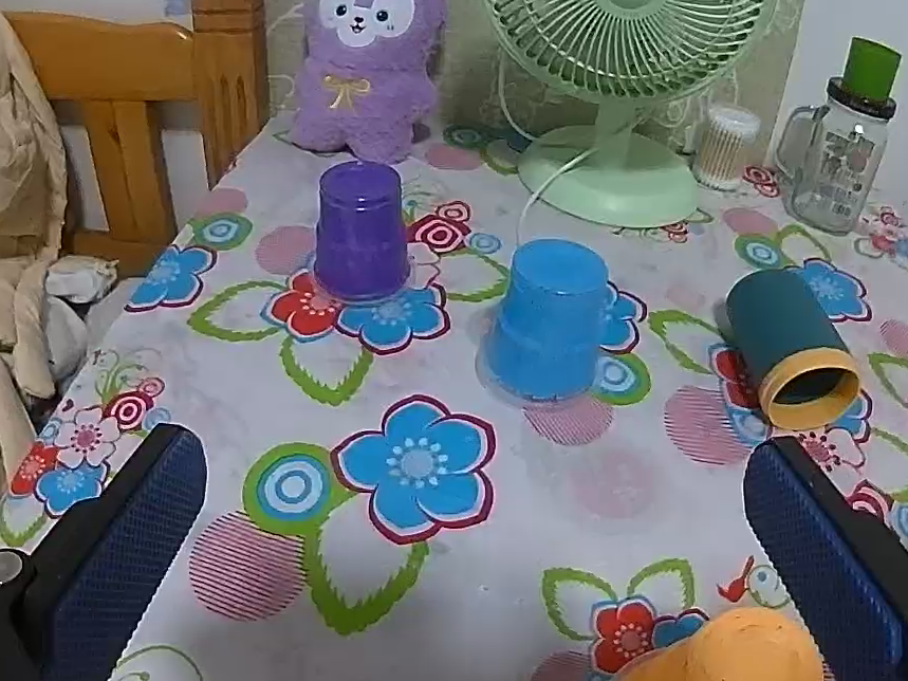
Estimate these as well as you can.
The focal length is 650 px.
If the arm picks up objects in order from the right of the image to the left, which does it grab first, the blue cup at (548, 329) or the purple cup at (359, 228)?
The blue cup.
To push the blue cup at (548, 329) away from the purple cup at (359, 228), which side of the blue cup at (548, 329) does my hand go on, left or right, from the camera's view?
Left.
